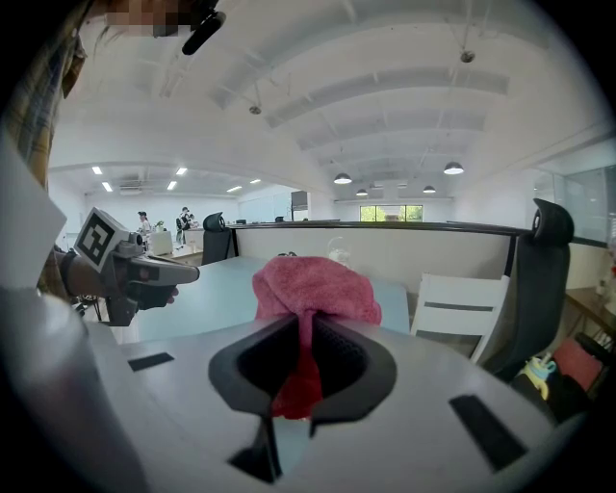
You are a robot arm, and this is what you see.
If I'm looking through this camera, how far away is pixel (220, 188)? 516.3 cm
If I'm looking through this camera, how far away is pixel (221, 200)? 532.4 cm
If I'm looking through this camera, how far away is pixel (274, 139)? 352.3 cm
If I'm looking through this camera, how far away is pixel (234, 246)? 122.0 cm
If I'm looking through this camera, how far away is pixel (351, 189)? 597.9 cm
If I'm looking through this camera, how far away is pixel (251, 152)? 319.8 cm
